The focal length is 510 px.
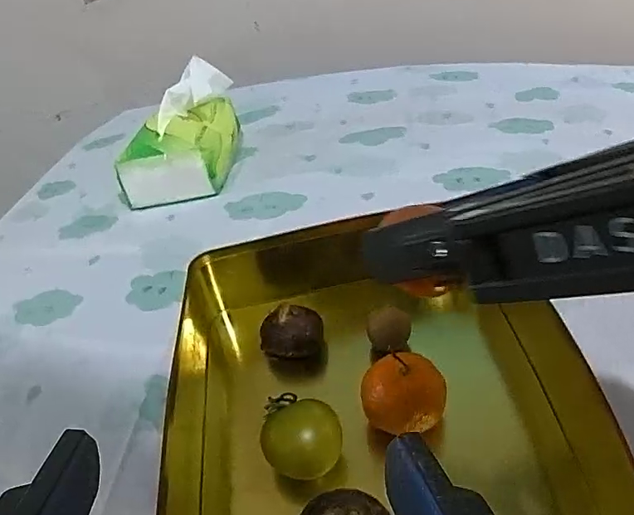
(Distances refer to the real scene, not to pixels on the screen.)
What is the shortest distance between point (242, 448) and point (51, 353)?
0.174 meters

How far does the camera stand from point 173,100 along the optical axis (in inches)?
19.04

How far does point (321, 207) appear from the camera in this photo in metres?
0.414

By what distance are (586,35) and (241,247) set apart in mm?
829

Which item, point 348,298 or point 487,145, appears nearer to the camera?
point 348,298

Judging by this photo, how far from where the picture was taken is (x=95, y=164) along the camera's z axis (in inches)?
23.97

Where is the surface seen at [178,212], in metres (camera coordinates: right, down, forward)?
(-0.124, -0.042, 0.452)

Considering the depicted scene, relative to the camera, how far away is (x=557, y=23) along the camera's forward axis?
2.555 ft

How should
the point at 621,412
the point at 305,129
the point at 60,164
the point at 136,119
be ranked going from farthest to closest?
1. the point at 136,119
2. the point at 60,164
3. the point at 305,129
4. the point at 621,412

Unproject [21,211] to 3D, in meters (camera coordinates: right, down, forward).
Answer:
(-0.351, -0.062, 0.541)

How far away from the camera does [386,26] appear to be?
847 mm

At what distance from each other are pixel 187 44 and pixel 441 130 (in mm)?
627

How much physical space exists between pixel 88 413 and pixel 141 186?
25.1 centimetres

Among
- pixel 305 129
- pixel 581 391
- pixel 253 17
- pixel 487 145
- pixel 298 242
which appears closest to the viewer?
pixel 581 391

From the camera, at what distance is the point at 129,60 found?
950 millimetres

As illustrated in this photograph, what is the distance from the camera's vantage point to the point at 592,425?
18.1 centimetres

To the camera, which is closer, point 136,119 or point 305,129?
point 305,129

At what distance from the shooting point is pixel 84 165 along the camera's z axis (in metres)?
0.618

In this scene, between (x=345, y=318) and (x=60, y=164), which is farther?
(x=60, y=164)

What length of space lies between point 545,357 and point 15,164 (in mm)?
1307

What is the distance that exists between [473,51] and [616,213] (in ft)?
2.906

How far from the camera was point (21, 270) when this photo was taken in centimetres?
42.6

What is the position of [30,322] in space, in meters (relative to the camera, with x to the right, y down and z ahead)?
(-0.226, 0.049, 0.357)
